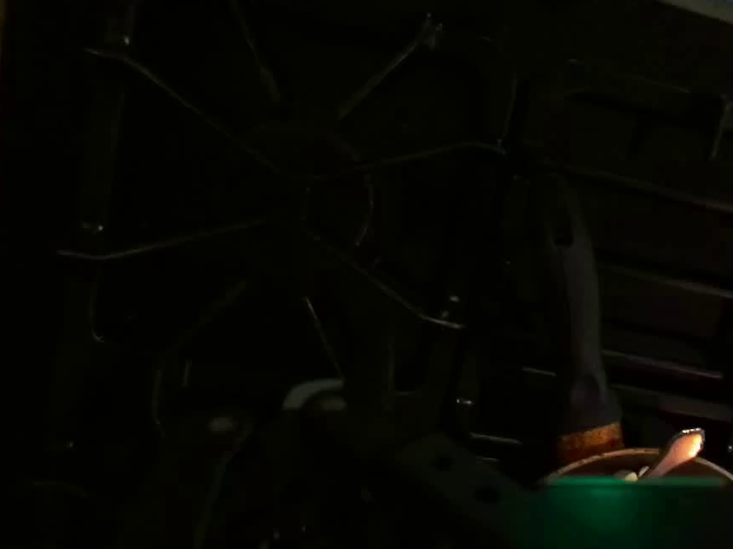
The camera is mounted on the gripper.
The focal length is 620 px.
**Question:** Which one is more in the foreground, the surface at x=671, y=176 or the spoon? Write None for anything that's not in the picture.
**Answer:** The spoon

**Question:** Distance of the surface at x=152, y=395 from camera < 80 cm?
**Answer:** Yes

